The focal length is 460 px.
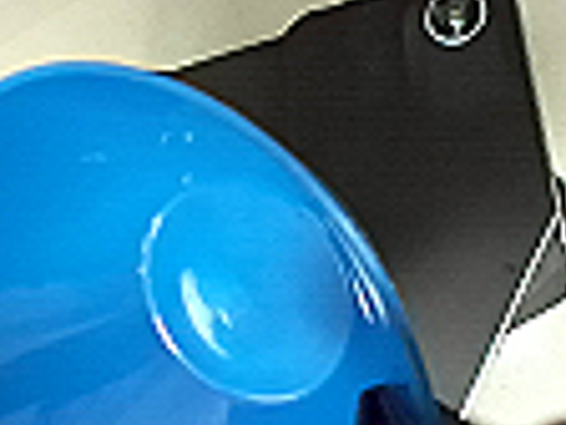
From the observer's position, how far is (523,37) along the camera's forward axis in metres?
0.379

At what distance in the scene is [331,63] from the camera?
45.1 cm

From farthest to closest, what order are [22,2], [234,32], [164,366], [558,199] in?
[22,2]
[234,32]
[558,199]
[164,366]

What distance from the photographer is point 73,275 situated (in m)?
0.185

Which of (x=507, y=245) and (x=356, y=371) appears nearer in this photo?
(x=356, y=371)

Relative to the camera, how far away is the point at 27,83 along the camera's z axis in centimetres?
13.5

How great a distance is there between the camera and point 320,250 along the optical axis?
158 mm

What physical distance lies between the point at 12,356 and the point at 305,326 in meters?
0.110

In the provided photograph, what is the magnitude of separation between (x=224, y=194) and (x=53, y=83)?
6.4 centimetres

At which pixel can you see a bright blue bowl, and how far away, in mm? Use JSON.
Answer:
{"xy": [159, 260], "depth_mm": 191}

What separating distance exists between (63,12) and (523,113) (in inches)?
38.60

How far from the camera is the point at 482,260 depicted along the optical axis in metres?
0.362

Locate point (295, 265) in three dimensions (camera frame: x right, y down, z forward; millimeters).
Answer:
(5, 19, 165)

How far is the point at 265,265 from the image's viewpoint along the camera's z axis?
17.1 centimetres

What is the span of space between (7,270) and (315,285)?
11.2cm

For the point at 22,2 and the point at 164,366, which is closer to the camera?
the point at 164,366

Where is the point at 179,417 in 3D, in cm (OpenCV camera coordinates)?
(-4.1, 8.2, 18.7)

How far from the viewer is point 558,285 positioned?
15.73 inches
